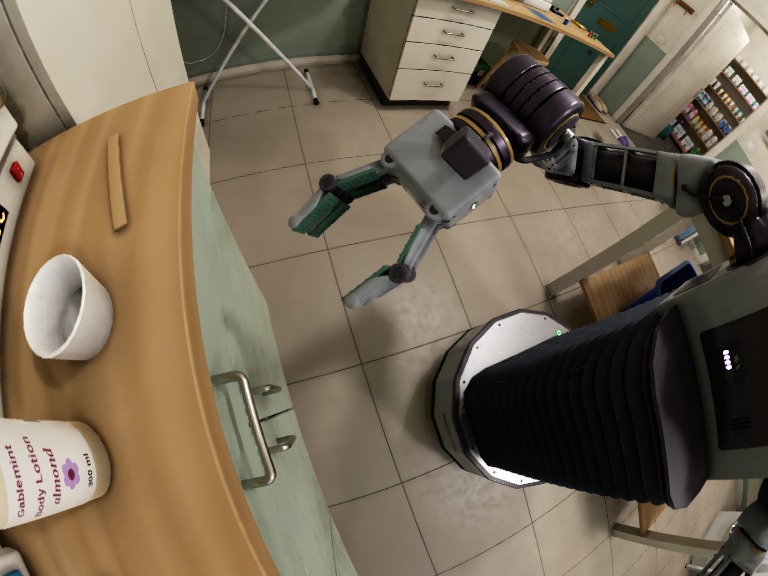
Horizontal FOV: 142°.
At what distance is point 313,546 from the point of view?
0.364m

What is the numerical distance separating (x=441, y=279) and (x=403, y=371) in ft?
1.301

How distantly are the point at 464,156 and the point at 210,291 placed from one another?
0.298 metres

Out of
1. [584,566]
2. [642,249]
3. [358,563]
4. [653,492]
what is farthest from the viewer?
[642,249]

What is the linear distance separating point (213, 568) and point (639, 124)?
4220 millimetres

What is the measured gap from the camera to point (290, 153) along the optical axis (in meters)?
1.298

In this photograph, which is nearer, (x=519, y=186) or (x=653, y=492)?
(x=653, y=492)

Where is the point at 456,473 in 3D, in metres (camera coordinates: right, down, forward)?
(0.263, 0.674, 0.970)

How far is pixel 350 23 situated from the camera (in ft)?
4.494

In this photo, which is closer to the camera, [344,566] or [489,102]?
[489,102]

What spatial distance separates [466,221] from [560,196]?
74.8 cm

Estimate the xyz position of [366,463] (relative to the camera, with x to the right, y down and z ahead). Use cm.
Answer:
(-5.9, 59.1, 93.2)

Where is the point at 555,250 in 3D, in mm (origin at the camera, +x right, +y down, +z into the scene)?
(877, -192, 1417)

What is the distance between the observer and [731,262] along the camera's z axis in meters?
0.240

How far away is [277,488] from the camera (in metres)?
0.329

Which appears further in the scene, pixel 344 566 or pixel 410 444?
pixel 410 444

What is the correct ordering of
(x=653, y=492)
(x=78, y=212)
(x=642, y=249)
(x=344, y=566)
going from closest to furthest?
1. (x=78, y=212)
2. (x=653, y=492)
3. (x=344, y=566)
4. (x=642, y=249)

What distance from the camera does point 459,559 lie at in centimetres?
84.2

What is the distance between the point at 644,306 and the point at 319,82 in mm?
1870

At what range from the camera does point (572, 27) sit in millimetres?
1159

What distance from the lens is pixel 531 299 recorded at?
50.47 inches

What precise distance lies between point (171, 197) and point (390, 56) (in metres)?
1.536

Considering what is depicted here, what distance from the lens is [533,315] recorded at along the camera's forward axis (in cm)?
95.3
